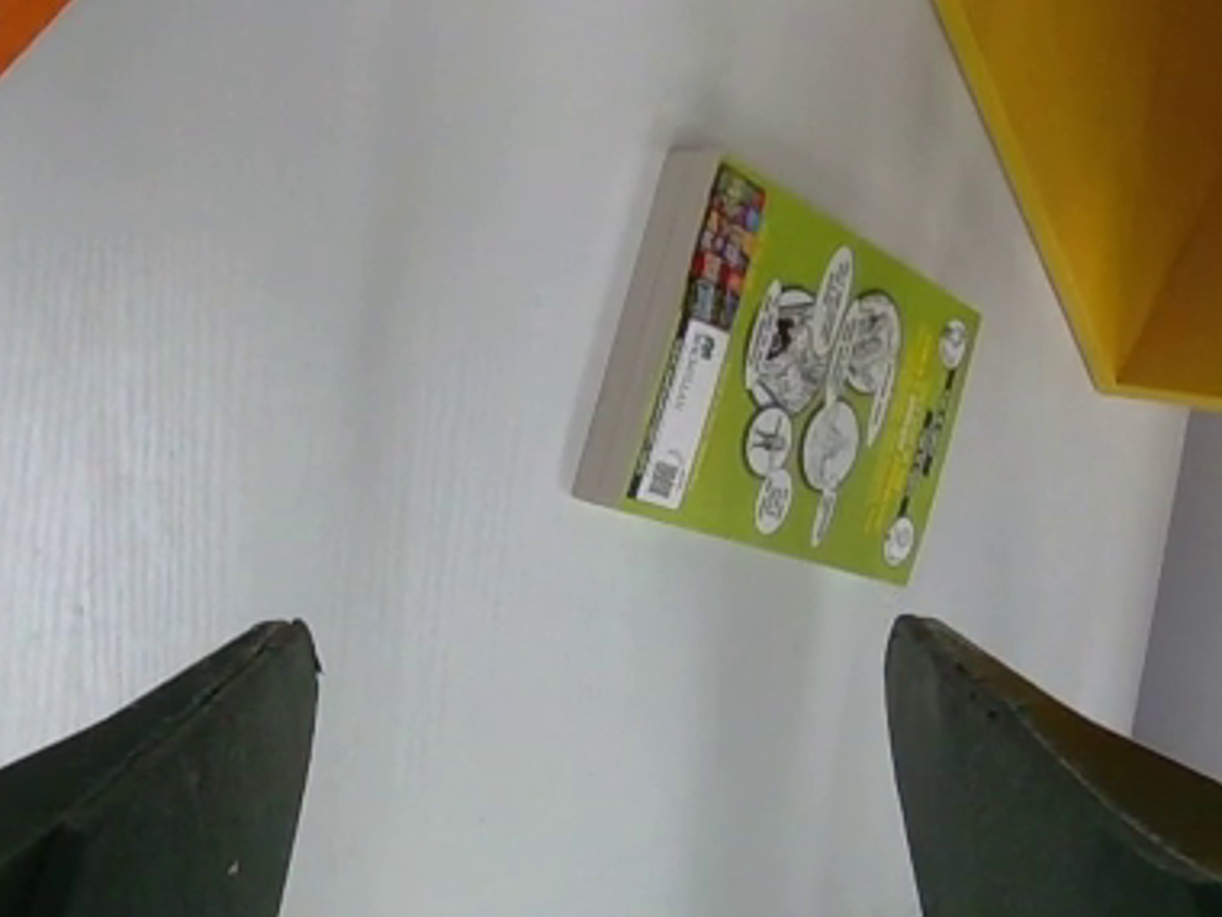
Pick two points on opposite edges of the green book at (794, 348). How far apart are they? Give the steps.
True size ≈ 12.9 cm
Edges: (739, 541), (831, 219)
Size in pixels = √((831 - 739)² + (541 - 219)²) = 335 px
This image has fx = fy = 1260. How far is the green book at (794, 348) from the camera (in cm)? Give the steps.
Depth = focal length × true size / size in pixels = 1260 × 12.9 / 335 = 48.5 cm
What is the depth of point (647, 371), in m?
0.440
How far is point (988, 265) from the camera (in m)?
0.614
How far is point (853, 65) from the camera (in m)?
0.515
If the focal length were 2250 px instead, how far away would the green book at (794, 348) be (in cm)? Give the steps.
Depth = focal length × true size / size in pixels = 2250 × 12.9 / 335 = 86.6 cm
